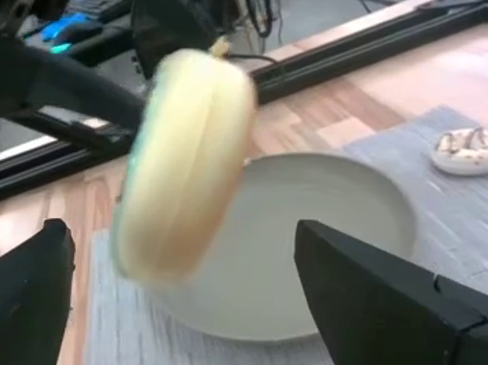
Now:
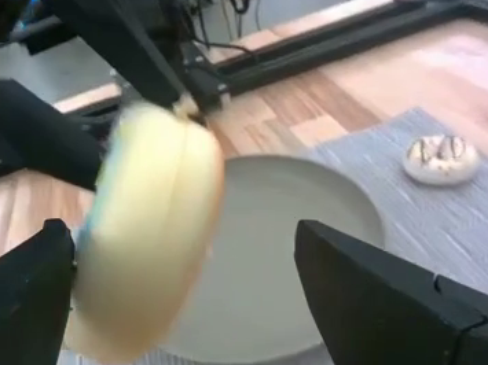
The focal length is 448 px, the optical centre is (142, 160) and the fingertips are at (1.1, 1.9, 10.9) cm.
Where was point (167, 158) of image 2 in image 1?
[201, 92]
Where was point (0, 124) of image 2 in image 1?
[59, 76]
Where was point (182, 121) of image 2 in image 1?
[216, 58]
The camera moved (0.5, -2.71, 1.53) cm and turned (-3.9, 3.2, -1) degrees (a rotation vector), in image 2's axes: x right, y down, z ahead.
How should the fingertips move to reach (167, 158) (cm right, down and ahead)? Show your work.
In image 1: (201, 92)
Lens distortion: small
Without the rotation = (201, 92) rotated by (3.9, -3.2, 1) degrees = (178, 62)
Parallax in y = 62 - 158 = -96 px
Pixels from centre = 62 - 160 = -98 px
Depth = (focal length * move down - pixels from centre * move ahead) / parallax = (448 * (-2.71) - (-98) * 1.53) / (-96) = (-1214.08 - (-149.94)) / (-96) = -1064.14 / (-96) = 11.1 cm
Right of the camera = (x - centre x) * depth / focal length = (167 - 142) * 11.1 / 448 = 0.6 cm
Down from the camera = (y - centre y) * depth / focal length = (158 - 160) * 11.1 / 448 = 0.0 cm
Offset = (right, down, depth) - fingertips = (0.6, 0.0, 11.1) - (1.1, 1.9, 10.9) = (-0.5, -1.9, 0.2) cm
Would the fingertips close on that exact spot? maybe
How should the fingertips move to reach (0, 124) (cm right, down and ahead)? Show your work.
In image 1: (59, 76)
Lens distortion: small
Without the rotation = (59, 76) rotated by (3.9, -3.2, 1) degrees = (33, 41)
Parallax in y = 41 - 124 = -83 px
Pixels from centre = 41 - 160 = -119 px
Depth = (focal length * move down - pixels from centre * move ahead) / parallax = (448 * (-2.71) - (-119) * 1.53) / (-83) = (-1214.08 - (-182.07)) / (-83) = -1032.01 / (-83) = 12.4 cm
Right of the camera = (x - centre x) * depth / focal length = (0 - 142) * 12.4 / 448 = -3.9 cm
Down from the camera = (y - centre y) * depth / focal length = (124 - 160) * 12.4 / 448 = -1.0 cm
Offset = (right, down, depth) - fingertips = (-3.9, -1.0, 12.4) - (1.1, 1.9, 10.9) = (-5.0, -2.9, 1.5) cm
Would the fingertips close on that exact spot? no
